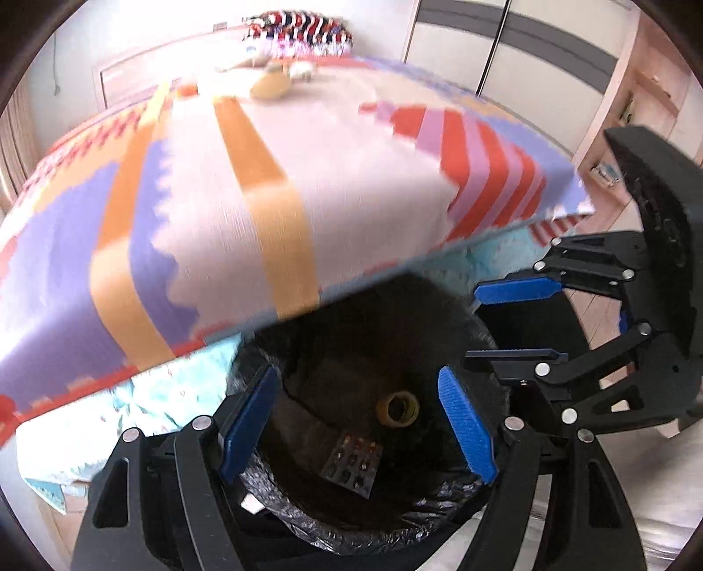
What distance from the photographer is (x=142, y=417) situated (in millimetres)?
266

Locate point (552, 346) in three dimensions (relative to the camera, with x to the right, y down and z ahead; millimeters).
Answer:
(262, 62, 293)

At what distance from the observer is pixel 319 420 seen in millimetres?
315

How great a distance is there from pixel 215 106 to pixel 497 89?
1949 mm

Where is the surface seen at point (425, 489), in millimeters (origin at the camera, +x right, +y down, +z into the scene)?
(61, 176, 200)

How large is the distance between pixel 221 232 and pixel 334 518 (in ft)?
0.661

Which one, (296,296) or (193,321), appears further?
(296,296)

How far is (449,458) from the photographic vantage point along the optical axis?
0.232 meters

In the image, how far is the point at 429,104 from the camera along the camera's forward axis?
0.257 m

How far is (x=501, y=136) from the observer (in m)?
0.247

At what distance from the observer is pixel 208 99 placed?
0.652 ft

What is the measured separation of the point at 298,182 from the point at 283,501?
7.78 inches

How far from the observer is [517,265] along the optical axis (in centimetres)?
54.0

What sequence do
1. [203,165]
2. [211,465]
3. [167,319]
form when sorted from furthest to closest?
[203,165] > [167,319] > [211,465]

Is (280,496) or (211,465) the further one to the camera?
(280,496)

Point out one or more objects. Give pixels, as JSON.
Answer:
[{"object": "lined bin", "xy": [334, 534]}]

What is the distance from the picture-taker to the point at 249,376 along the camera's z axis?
16.8 cm

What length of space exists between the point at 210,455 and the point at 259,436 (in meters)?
0.028
